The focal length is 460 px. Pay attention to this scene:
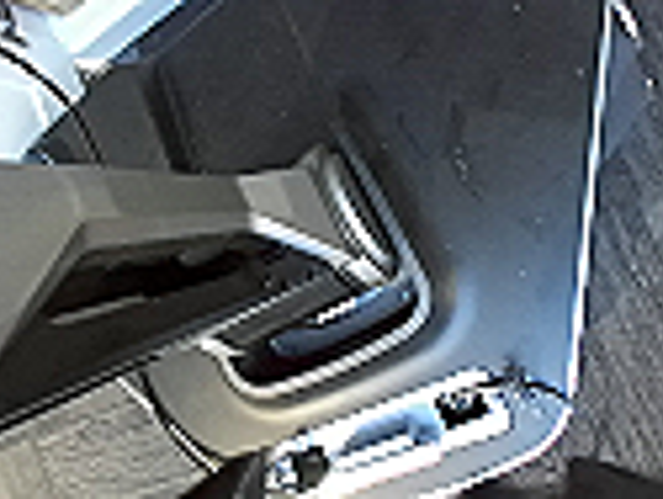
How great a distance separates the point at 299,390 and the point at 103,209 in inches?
12.14

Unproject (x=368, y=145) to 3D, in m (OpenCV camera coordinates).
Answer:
(0.034, -0.094, 0.421)

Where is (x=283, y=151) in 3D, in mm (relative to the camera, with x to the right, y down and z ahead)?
(-49, -102, 481)

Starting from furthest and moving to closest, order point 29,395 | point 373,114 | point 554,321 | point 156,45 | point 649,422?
point 156,45
point 649,422
point 373,114
point 554,321
point 29,395

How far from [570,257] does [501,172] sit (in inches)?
3.38

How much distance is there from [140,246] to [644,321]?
657 mm

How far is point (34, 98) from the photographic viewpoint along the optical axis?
2.315 ft

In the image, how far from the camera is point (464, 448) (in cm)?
38.8

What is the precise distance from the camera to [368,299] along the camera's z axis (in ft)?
1.496

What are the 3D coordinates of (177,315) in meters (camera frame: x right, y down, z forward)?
(-0.064, 0.028, 0.193)

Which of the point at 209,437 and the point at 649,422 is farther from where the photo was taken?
the point at 649,422

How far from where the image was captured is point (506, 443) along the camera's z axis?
0.376m

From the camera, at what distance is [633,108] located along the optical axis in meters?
0.404

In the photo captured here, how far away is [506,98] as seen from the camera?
0.376 m

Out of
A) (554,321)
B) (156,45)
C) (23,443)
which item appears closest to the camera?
(554,321)

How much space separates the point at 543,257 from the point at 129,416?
2.809 ft

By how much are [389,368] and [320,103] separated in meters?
0.266

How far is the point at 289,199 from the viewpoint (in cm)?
29.9

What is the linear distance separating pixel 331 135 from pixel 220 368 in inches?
10.25

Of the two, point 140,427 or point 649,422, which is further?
point 140,427

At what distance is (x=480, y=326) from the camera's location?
1.255 feet

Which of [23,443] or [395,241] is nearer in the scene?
[395,241]

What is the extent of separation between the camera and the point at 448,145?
0.394 meters
